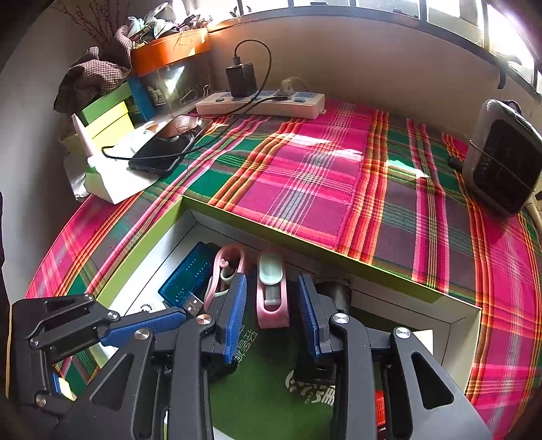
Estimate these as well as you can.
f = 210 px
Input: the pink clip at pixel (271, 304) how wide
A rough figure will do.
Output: 2 centimetres.
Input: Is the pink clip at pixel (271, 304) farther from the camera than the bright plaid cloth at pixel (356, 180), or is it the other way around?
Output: The bright plaid cloth.
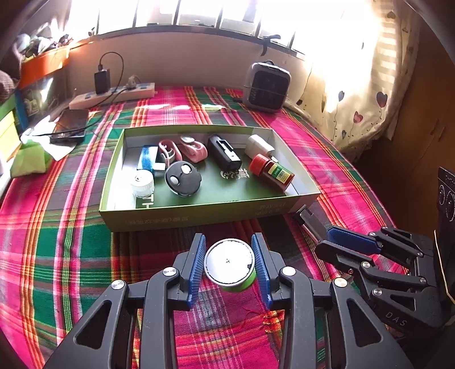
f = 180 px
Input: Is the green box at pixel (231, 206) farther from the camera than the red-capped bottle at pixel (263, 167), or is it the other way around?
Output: The red-capped bottle.
